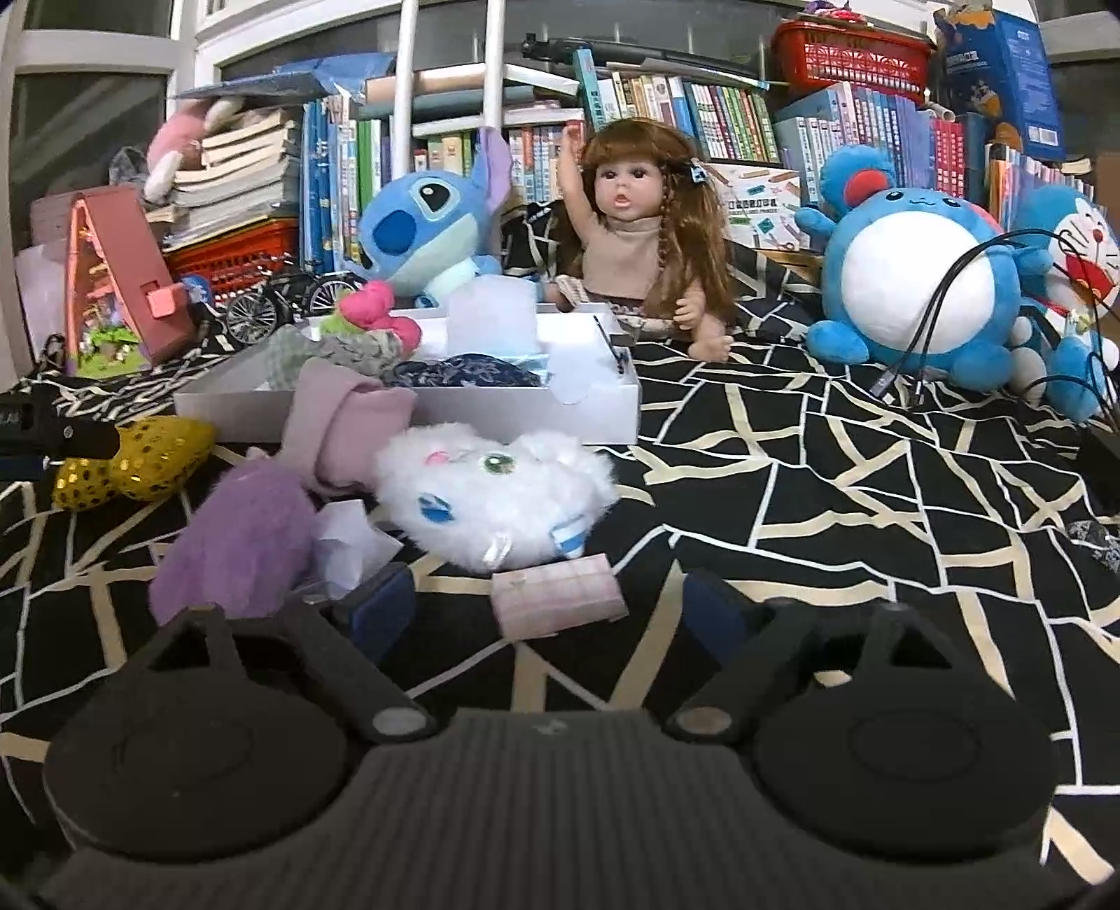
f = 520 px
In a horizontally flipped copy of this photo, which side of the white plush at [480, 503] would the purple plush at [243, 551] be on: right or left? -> right
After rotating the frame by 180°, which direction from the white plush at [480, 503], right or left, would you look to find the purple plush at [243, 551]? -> right
